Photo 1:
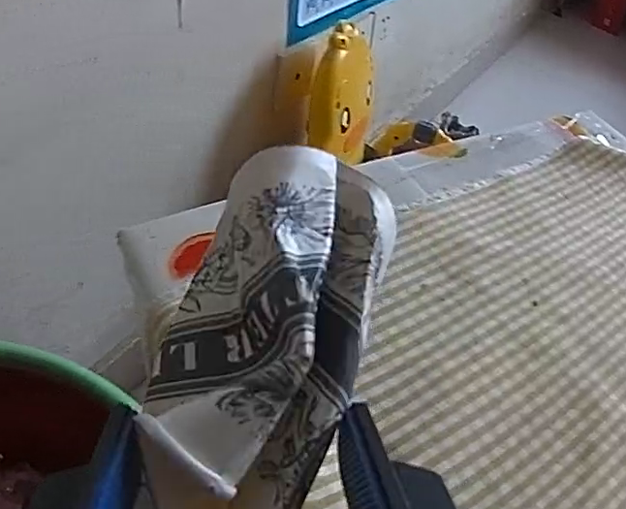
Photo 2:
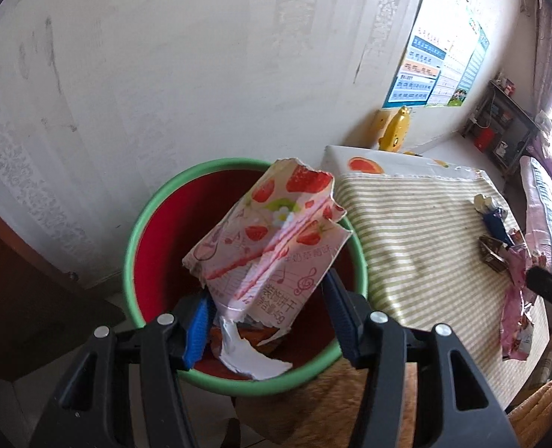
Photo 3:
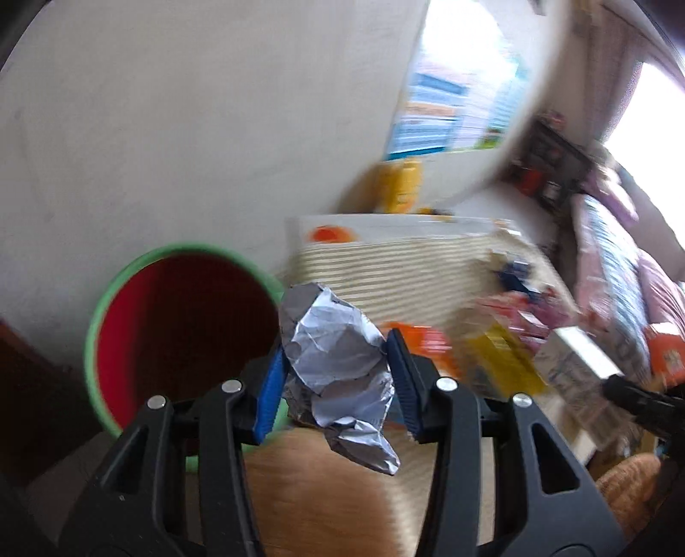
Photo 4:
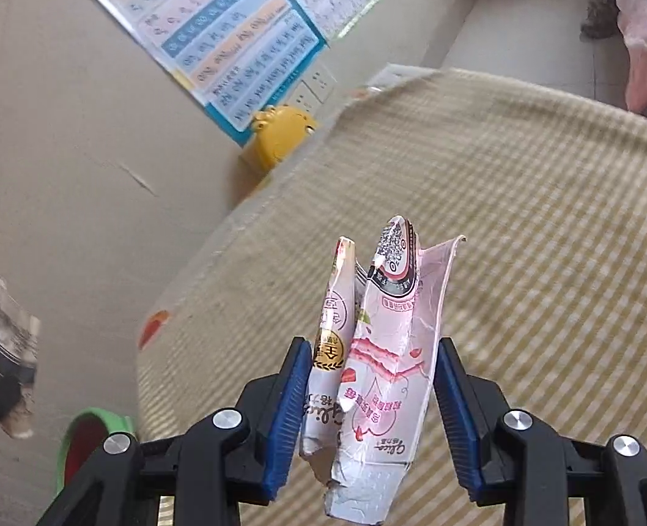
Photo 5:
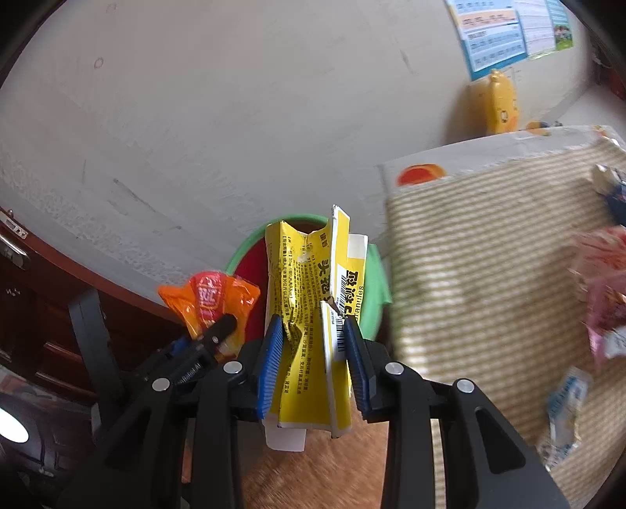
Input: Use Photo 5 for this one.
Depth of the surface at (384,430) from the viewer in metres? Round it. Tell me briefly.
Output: It's roughly 0.14 m from the lens.
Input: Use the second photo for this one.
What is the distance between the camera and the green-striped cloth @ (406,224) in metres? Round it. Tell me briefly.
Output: It's about 0.29 m away.
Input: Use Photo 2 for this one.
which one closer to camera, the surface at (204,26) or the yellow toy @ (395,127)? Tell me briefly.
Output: Closer: the surface at (204,26)
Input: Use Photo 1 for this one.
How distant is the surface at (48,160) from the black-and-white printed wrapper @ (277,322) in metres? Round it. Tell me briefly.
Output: Around 0.47 m.
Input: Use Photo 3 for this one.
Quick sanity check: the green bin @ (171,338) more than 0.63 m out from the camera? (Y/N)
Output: N
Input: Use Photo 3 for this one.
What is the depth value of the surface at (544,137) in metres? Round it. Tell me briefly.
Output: Around 1.64 m.
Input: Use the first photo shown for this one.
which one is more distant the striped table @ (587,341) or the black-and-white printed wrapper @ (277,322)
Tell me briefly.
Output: Looks like the striped table.
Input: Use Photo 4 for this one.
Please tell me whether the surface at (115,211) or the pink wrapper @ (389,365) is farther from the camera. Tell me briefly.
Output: Farther: the surface at (115,211)
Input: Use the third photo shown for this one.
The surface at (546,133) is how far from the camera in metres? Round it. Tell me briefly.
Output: Maybe 1.61 m.
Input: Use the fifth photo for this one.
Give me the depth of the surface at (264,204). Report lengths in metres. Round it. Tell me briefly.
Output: I'd say 0.49 m.
